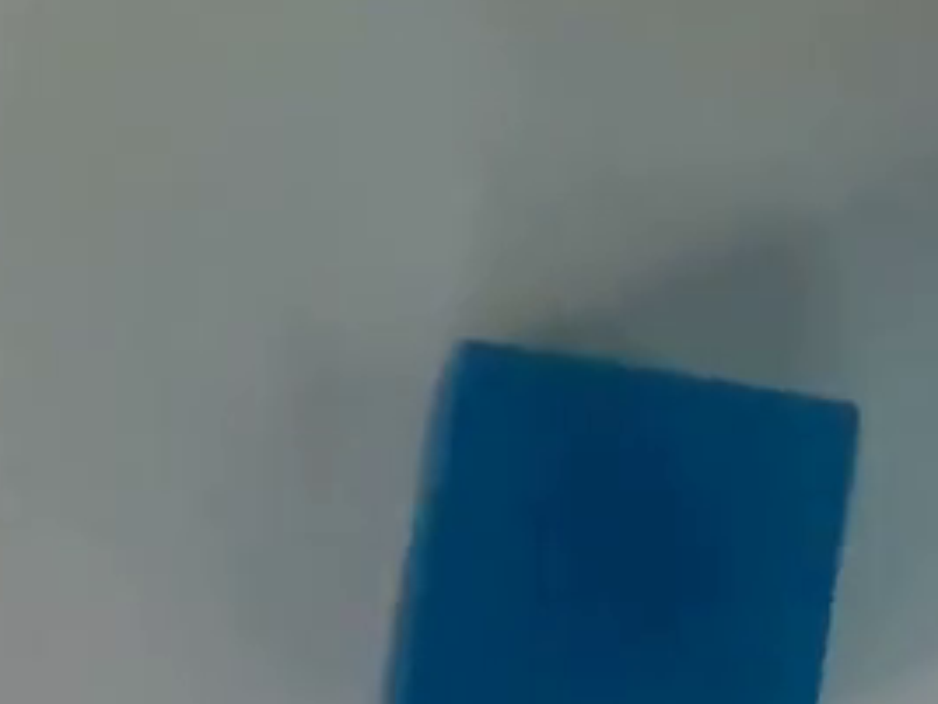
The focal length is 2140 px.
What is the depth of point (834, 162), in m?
0.314
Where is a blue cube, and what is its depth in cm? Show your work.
Location: (628, 534)
Opposite edges: (414, 536), (829, 599)
Apparent size = sqrt((829 - 414)**2 + (599 - 536)**2) = 420 px
Real size ~ 5.0 cm
Distance from the camera = focal length * real size / apparent size = 2140 * 5.0 / 420 = 25.5 cm
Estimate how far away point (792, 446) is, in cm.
26.0
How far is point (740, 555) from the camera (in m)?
0.257
